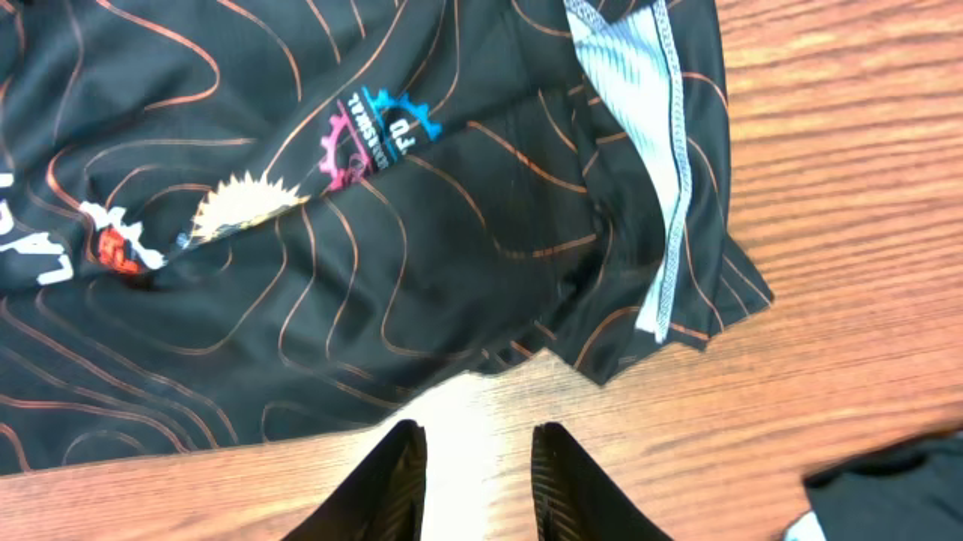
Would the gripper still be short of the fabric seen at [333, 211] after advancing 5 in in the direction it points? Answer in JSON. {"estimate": false}
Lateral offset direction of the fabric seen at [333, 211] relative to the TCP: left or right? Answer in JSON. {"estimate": "left"}
